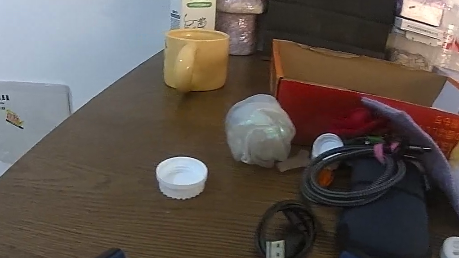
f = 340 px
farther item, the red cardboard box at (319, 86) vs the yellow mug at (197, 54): yellow mug
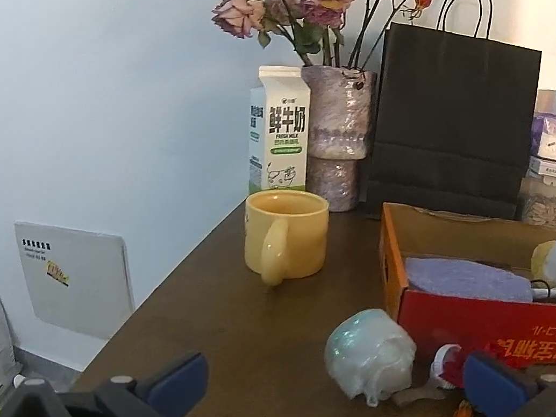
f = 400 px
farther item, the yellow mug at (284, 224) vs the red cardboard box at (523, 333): yellow mug
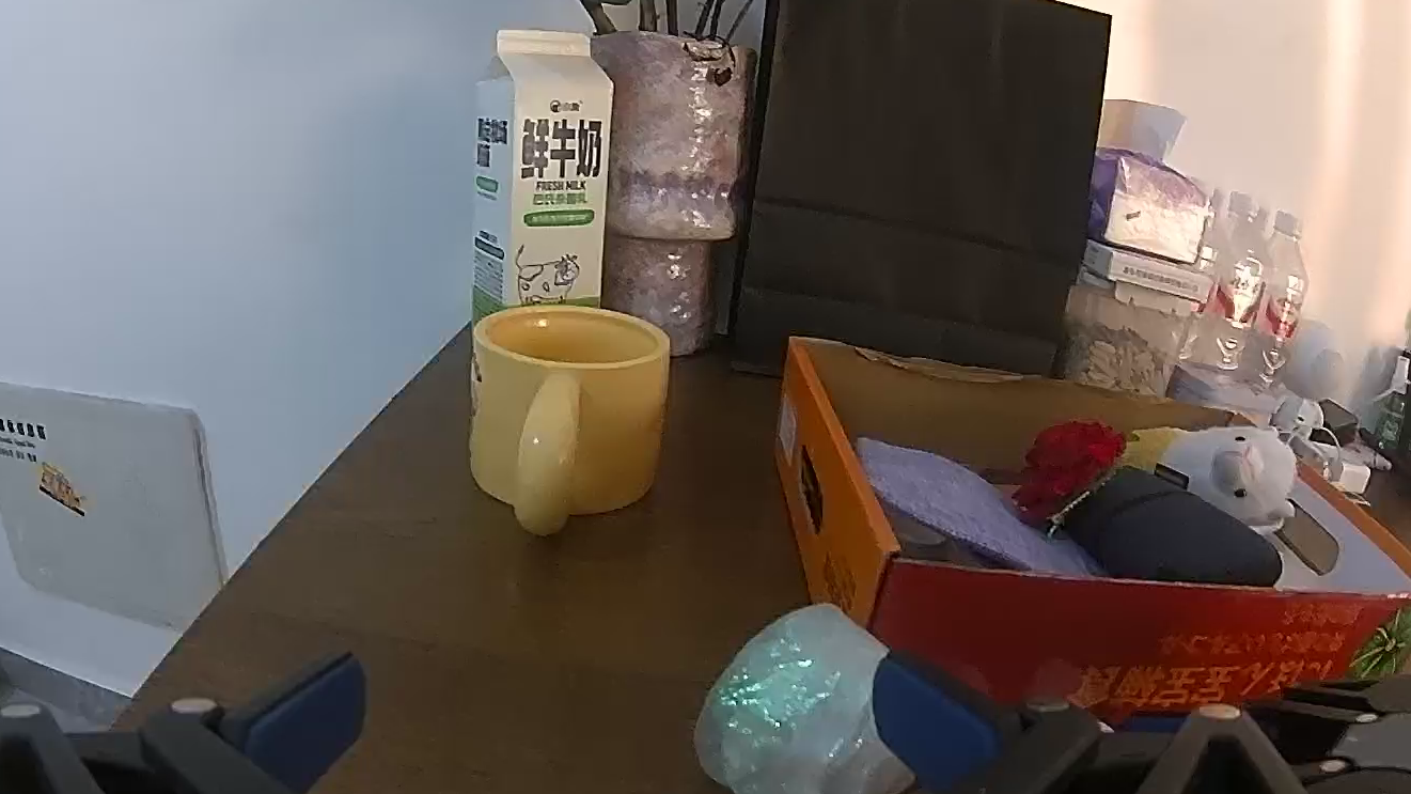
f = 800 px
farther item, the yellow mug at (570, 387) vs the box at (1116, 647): yellow mug
